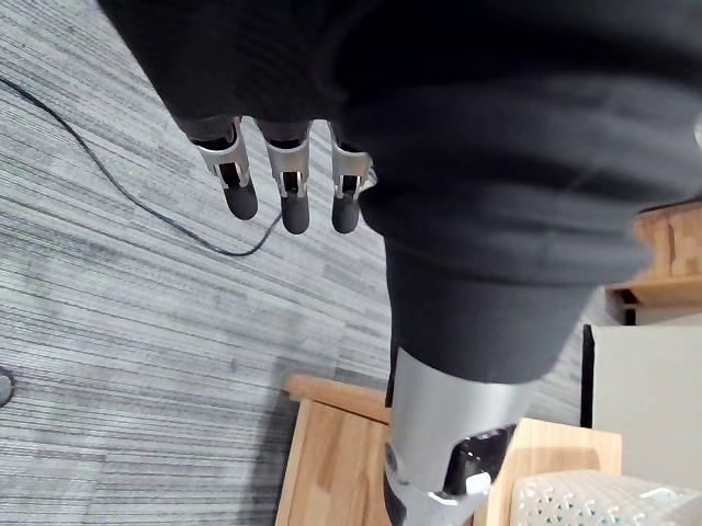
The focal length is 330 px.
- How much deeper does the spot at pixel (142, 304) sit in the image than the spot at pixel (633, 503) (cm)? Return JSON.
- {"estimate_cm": 25.3}
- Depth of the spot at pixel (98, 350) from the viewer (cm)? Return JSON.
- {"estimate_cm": 46.6}
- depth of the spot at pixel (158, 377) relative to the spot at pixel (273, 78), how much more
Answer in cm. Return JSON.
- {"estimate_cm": 43.1}
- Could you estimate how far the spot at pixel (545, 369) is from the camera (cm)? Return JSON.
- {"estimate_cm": 7.0}
